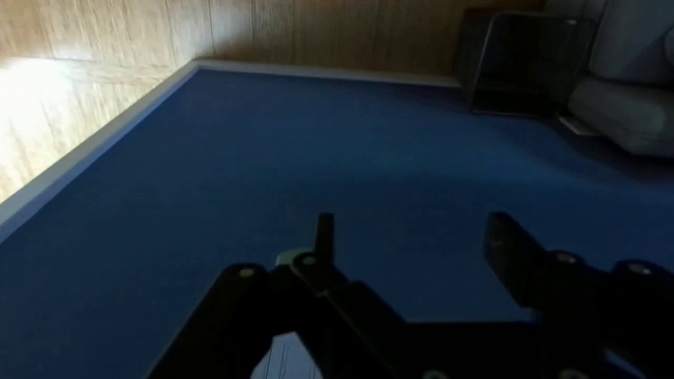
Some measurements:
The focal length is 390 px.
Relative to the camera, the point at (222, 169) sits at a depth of 73 cm.
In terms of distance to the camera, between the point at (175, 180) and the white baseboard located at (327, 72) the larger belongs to the white baseboard located at (327, 72).
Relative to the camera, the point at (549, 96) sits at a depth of 108 cm.
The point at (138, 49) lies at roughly 132 cm from the camera.
